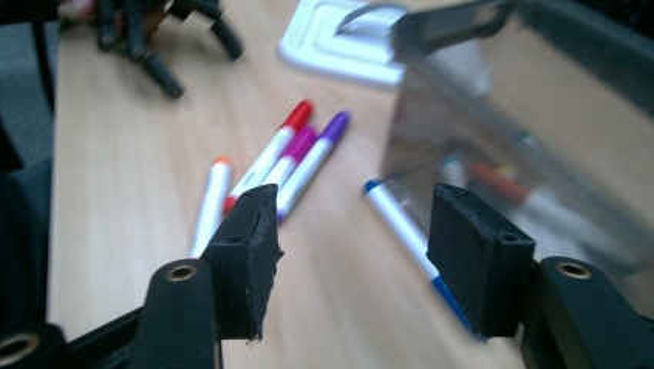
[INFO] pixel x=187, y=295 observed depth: 2.4 inches
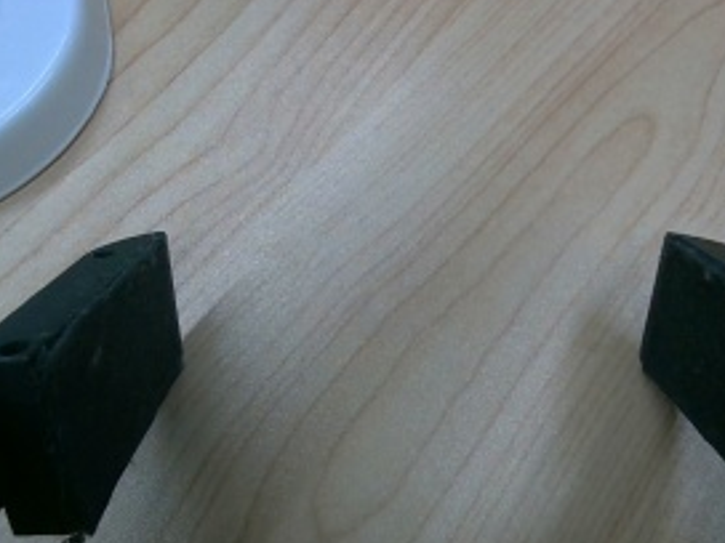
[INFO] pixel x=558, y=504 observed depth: 3.5 inches
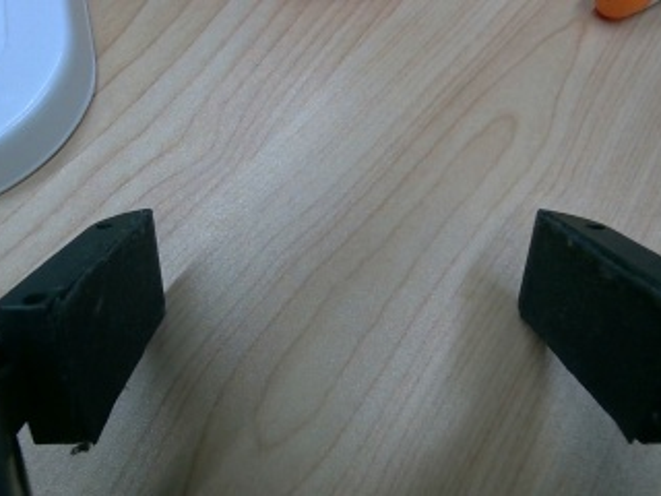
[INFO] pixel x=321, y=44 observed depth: 5.2 inches
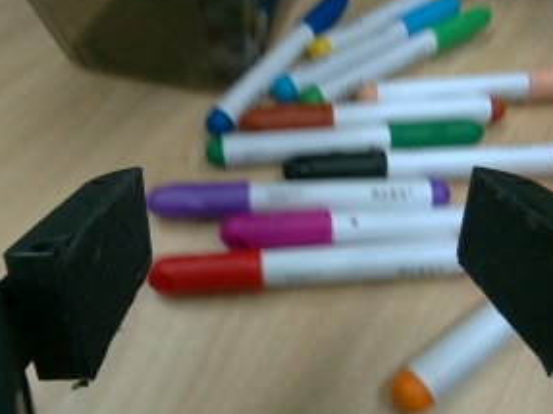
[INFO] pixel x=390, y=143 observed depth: 7.9 inches
